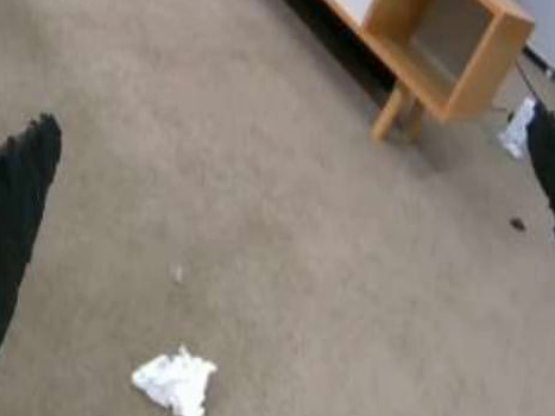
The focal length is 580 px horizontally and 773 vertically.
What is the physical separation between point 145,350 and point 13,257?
655 millimetres

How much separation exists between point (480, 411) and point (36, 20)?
96.7cm

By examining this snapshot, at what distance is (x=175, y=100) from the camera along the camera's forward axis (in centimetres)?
113.8

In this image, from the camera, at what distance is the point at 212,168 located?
1062mm

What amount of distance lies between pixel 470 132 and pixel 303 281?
1.278 m

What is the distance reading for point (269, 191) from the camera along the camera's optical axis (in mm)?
1115

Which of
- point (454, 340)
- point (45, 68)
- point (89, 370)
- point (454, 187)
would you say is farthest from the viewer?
point (454, 187)

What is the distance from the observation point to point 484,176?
1847mm

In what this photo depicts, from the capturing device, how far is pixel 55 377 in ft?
2.094

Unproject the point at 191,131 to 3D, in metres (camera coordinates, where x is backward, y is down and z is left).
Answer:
(-1.106, -0.112, 0.167)

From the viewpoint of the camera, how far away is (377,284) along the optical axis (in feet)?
3.663

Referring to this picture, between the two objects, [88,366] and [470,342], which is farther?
[470,342]

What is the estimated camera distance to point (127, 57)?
114.6 cm

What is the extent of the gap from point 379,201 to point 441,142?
586 mm

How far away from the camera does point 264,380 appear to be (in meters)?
0.805

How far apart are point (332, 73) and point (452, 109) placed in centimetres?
41.0

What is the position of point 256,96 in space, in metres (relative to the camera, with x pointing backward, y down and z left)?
(-1.339, -0.196, 0.051)

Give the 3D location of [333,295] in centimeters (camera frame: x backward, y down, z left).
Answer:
(-101.7, 11.1, -9.5)

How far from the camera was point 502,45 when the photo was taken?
1.437 m

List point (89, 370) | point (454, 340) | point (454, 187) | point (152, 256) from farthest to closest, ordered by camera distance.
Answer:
point (454, 187)
point (454, 340)
point (152, 256)
point (89, 370)

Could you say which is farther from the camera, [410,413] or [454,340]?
[454,340]

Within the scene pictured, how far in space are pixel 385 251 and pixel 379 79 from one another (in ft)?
2.624

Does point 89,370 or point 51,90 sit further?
point 51,90
